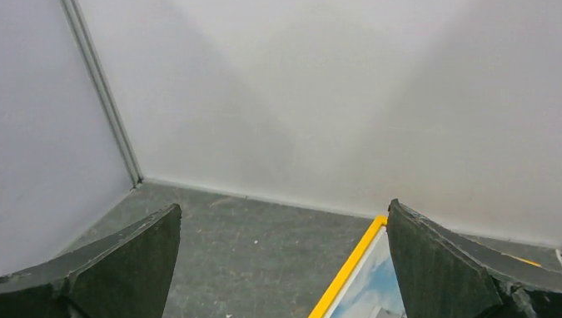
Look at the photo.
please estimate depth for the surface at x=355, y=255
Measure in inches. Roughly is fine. about 30 inches
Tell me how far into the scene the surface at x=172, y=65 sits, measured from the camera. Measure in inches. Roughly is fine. about 36 inches
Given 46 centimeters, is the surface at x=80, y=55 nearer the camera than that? nope
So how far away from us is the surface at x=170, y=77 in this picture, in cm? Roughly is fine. about 94 centimeters
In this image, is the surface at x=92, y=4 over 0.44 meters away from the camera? yep
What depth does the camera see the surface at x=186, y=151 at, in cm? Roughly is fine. about 106 centimeters
